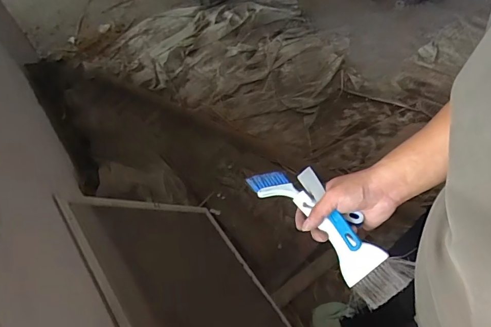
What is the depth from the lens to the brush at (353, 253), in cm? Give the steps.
Edge pixels: (269, 172), (398, 292)
True size across the line of sight ≈ 24.8 cm
Apparent size = sqrt((398 - 269)^2 + (292 - 172)^2) = 176 px
Focal length ≈ 390 px
Distance from the camera = focal length * true size / apparent size = 390 * 24.8 / 176 = 55.0 cm
